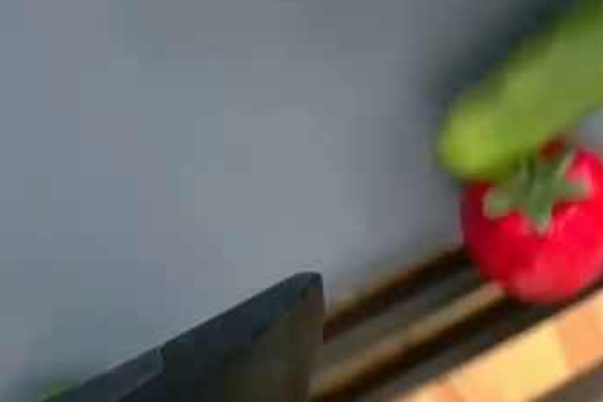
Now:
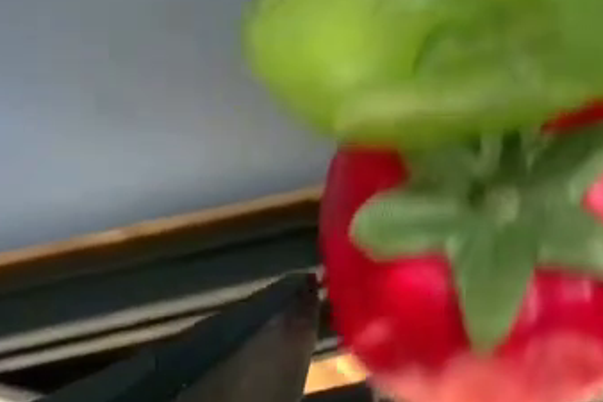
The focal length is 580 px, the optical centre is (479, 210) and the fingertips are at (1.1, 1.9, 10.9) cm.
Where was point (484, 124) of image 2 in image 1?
[518, 155]
